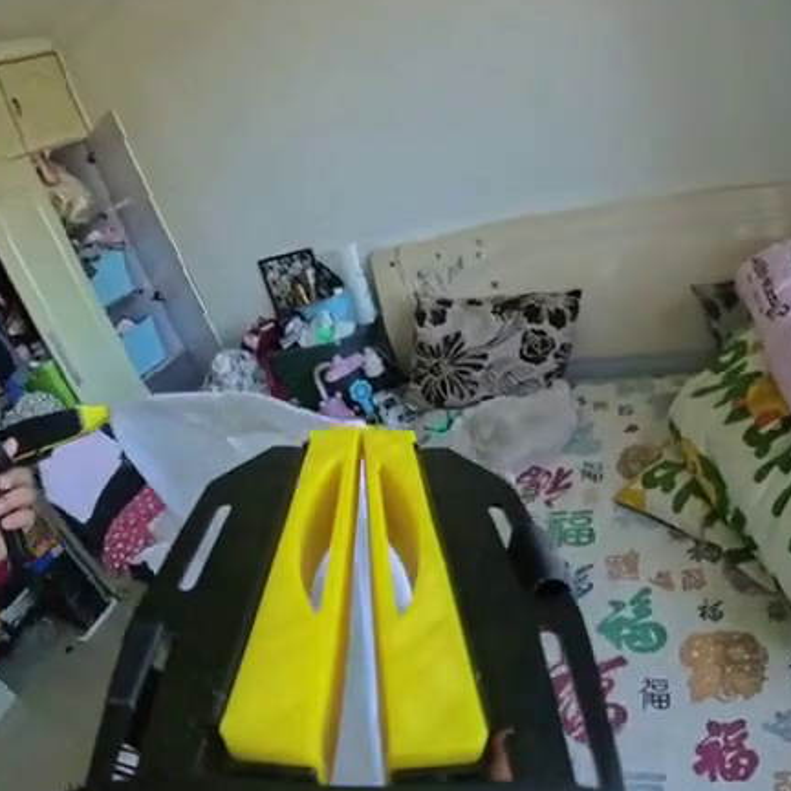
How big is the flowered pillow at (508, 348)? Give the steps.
True size ≈ 53.6 cm
Opposite edges: (413, 353), (572, 346)
Apparent size = sqrt((572 - 413)^2 + (353 - 346)^2) = 159 px
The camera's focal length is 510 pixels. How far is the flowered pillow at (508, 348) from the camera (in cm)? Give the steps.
Depth = focal length * true size / apparent size = 510 * 53.6 / 159 = 171.9 cm
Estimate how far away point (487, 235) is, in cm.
170.9
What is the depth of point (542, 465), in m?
1.381
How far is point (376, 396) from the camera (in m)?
1.921
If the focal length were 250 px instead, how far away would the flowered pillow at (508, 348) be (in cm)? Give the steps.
Depth = focal length * true size / apparent size = 250 * 53.6 / 159 = 84.3 cm
